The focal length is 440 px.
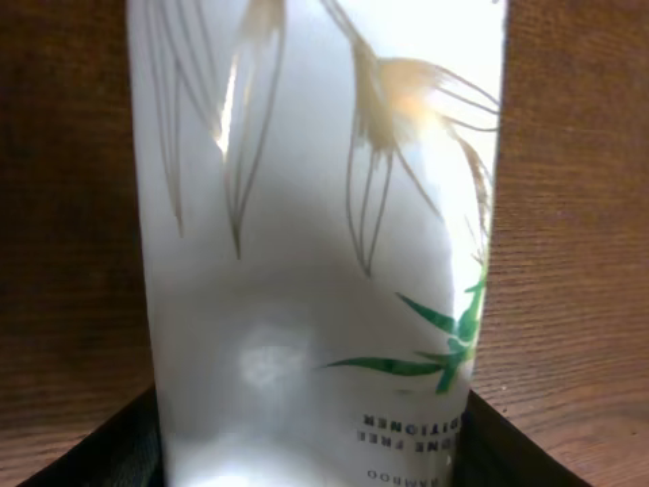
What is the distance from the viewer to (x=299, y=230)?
69mm

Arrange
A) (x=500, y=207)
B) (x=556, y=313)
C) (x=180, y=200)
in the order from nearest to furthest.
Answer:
(x=180, y=200)
(x=500, y=207)
(x=556, y=313)

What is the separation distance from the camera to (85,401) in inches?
3.45

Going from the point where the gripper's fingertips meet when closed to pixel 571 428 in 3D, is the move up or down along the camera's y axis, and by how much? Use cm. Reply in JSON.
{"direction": "down", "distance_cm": 3.4}

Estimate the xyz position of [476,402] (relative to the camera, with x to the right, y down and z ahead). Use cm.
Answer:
(2.8, 2.9, 8.2)

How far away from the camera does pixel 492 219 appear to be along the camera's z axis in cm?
12.1

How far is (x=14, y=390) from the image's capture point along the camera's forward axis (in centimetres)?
8.1

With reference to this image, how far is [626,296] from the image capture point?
0.157m

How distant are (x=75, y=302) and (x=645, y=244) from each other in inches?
6.81

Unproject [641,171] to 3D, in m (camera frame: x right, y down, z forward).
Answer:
(0.099, -0.023, 0.142)

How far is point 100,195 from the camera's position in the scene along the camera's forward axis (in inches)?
3.11

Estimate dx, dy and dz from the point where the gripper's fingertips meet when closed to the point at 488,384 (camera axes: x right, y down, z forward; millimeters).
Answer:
(56, 10, 45)

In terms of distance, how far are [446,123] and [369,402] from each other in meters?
0.047

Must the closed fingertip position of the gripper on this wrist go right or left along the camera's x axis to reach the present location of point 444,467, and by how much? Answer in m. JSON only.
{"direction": "right", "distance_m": 0.025}

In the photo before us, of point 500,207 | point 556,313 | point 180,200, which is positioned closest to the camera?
point 180,200

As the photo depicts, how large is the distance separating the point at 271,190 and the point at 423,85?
29 mm

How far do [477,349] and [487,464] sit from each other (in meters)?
0.068

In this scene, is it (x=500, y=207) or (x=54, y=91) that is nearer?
(x=54, y=91)

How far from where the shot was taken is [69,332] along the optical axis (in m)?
0.083

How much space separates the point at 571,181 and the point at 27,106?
135 millimetres

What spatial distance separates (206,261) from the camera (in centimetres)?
6.8

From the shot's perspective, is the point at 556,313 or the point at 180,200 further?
the point at 556,313

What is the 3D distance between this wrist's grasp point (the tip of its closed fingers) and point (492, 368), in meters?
0.072

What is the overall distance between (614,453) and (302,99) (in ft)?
0.660

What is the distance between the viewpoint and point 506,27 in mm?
106

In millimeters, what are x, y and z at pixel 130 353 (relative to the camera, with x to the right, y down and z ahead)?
(-40, 23, 89)

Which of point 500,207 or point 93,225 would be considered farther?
point 500,207
